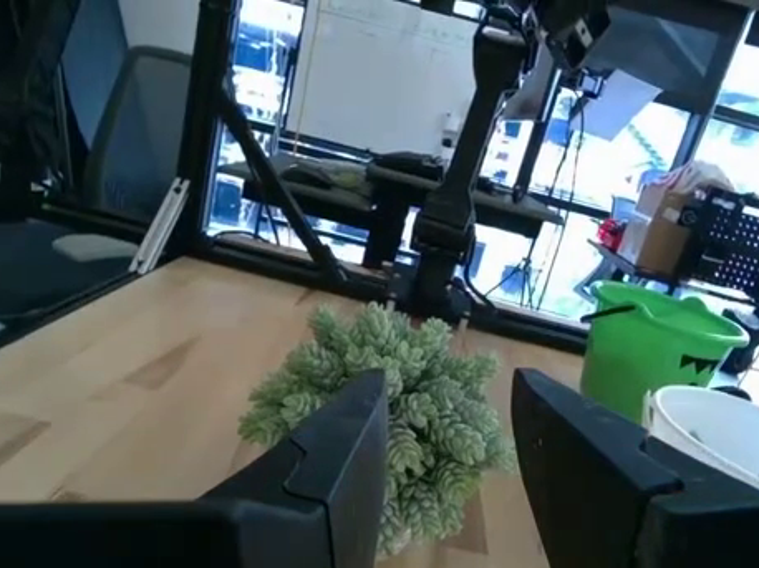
How far ahead, along the approach direction, is the plant from the gripper fingers in inches? Roughly is fine.
5 inches
To line the tool tip up with the plant, do you move up or down in the image?
Down
